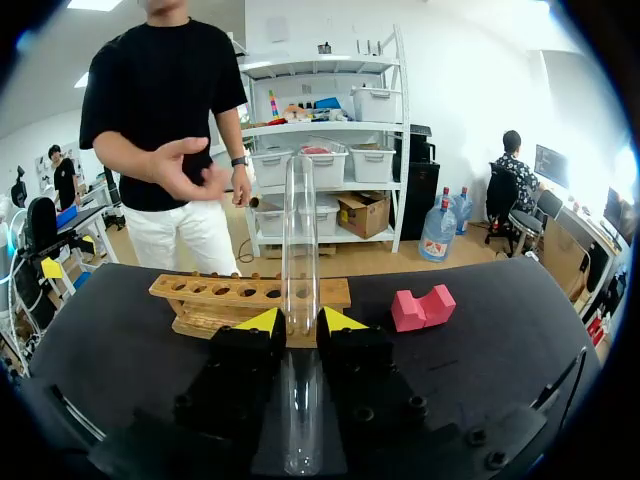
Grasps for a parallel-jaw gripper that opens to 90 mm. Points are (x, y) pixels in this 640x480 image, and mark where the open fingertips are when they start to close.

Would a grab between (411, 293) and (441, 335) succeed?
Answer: Yes

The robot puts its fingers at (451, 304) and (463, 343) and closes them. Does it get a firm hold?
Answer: No

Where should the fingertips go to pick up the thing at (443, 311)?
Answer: [[420, 292], [432, 335]]

